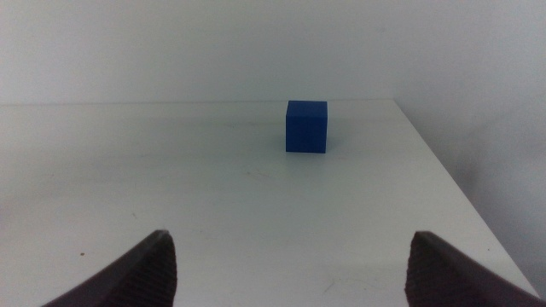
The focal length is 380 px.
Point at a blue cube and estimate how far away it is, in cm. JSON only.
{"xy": [306, 126], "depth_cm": 46.8}
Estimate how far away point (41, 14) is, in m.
0.592
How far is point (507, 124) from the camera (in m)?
0.564
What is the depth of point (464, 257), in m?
0.098
